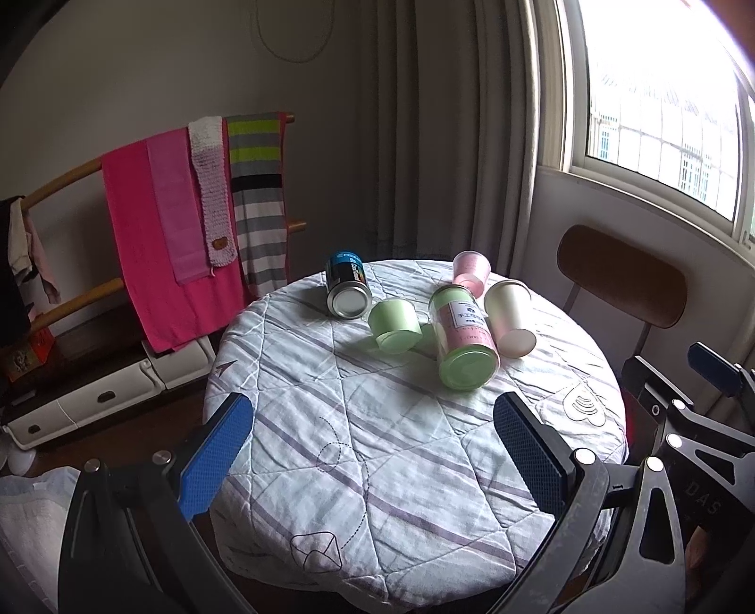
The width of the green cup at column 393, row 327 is 6 cm.
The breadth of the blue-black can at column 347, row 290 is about 6 cm.
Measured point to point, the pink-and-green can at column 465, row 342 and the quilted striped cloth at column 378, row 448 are 13 cm apart.
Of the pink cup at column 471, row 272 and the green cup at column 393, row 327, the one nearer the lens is the green cup.
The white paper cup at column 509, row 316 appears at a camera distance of 33 cm.
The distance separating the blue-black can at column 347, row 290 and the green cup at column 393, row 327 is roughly 10 cm.
